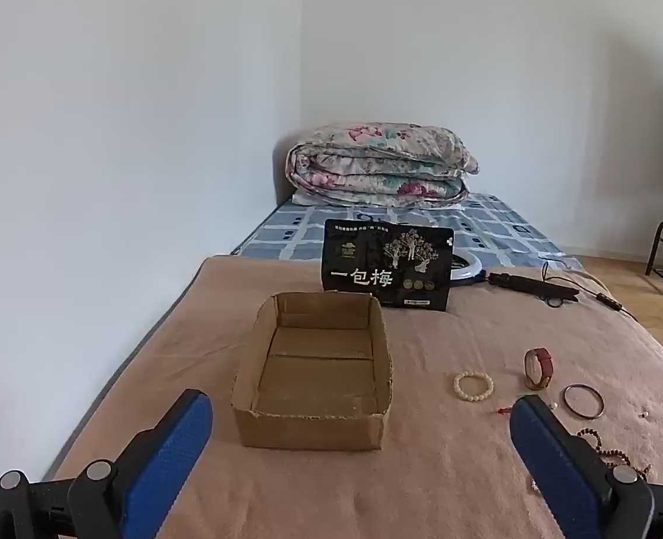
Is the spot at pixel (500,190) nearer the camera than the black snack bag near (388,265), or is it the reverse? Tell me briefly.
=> Should be the black snack bag near (388,265).
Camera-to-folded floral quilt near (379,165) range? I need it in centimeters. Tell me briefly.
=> About 135.3 cm from the camera.
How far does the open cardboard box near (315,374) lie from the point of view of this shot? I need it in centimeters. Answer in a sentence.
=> It's 48.1 cm away.
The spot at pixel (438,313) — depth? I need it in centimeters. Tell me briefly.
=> 63.7 cm, roughly.
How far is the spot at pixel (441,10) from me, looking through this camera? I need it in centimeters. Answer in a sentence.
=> Its depth is about 145.2 cm.
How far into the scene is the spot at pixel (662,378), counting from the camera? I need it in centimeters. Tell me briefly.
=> Somewhere near 40.7 cm.
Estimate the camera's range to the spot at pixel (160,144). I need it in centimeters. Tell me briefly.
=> Close to 58.6 cm.
